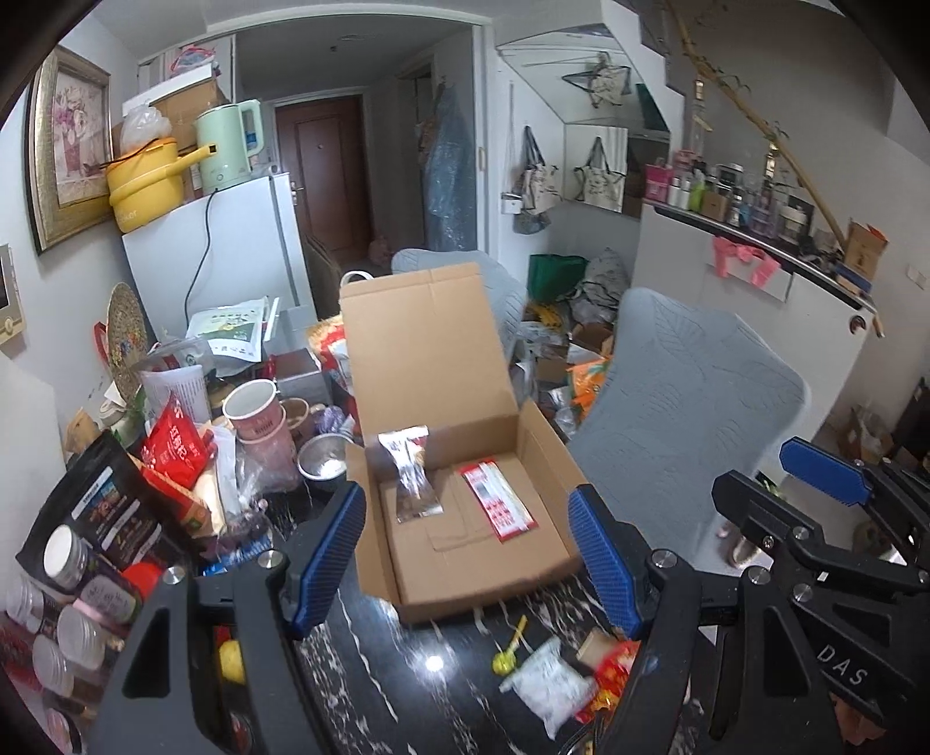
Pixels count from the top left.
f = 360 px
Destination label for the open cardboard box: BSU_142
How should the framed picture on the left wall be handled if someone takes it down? Hold it by both sides of the frame and keep it upright so nothing gets knocked or scratched.
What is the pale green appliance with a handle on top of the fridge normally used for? Boiling water
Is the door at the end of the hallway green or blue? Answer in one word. Brown
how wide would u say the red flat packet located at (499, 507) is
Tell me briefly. 52 mm wide.
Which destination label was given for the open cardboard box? The open cardboard box should go to BSU_142.
